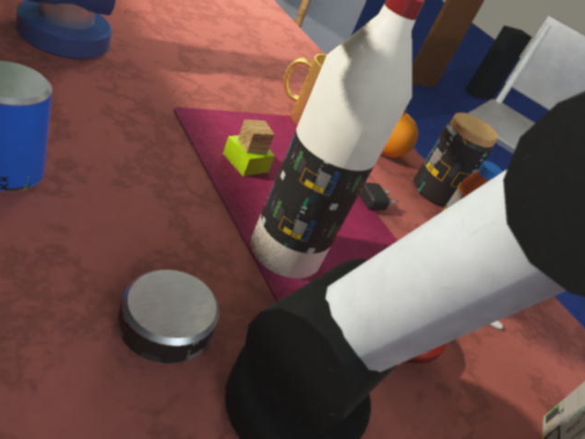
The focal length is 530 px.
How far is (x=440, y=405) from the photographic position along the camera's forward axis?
1.756 feet

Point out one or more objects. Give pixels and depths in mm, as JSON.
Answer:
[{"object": "can", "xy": [4, 125], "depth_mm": 498}, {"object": "block", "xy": [256, 136], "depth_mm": 693}, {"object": "charger", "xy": [376, 197], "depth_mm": 753}]

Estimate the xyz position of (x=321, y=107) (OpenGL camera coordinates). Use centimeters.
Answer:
(2.7, 10.3, -48.7)

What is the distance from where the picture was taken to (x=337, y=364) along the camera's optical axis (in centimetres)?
35.1

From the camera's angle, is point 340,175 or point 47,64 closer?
point 340,175

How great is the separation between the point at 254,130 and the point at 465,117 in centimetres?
33.8

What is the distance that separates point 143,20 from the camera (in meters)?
0.98

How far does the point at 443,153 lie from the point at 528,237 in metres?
0.58

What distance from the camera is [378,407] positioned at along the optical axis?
19.98 inches

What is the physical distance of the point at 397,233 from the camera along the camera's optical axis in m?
0.74

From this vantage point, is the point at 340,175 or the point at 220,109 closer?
the point at 340,175

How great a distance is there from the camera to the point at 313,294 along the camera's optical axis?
390 millimetres

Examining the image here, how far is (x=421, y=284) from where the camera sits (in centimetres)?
31.1

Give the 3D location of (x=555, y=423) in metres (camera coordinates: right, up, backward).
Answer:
(0.272, -0.212, -0.539)

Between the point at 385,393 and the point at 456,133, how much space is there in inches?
16.93

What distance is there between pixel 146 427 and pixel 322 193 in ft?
0.85

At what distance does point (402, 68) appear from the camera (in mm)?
462
